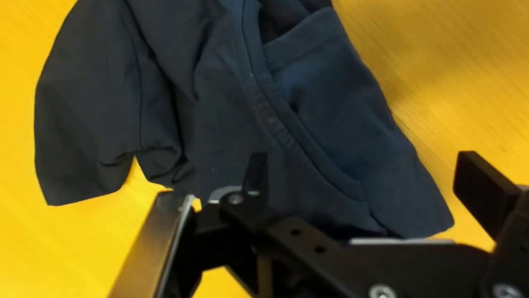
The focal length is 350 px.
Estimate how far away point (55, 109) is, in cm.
26.8
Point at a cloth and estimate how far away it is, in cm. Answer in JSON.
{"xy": [212, 81], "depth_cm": 23.4}
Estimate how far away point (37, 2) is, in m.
0.29
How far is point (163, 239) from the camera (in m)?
0.09
